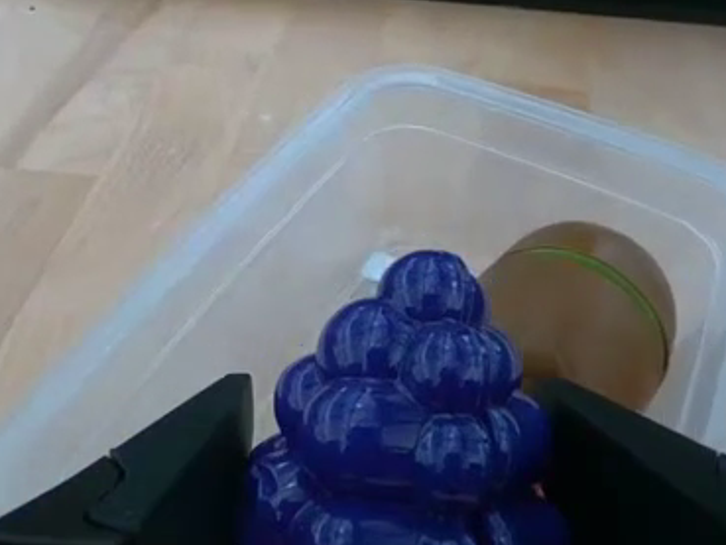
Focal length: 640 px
For the brown kiwi at pixel [583, 305] and point [435, 339], whose distance to the camera is larger? Reply in plain English.

the brown kiwi at pixel [583, 305]

Please give distance of point [223, 154] from the brown kiwi at pixel [583, 305]. Reply in plain English.

Straight line: 15.9 centimetres.

Compute the depth of point [170, 195] in camera coordinates. Reply in plain English.

I'd say 23.7 centimetres.

Checking: how far is point [632, 227] from my camera right now? Reply in plain English.

I'd estimate 18.5 centimetres.

how far away is point [479, 61] from point [435, 339]
Reply in plain English.

Best guess: 24.1 centimetres.

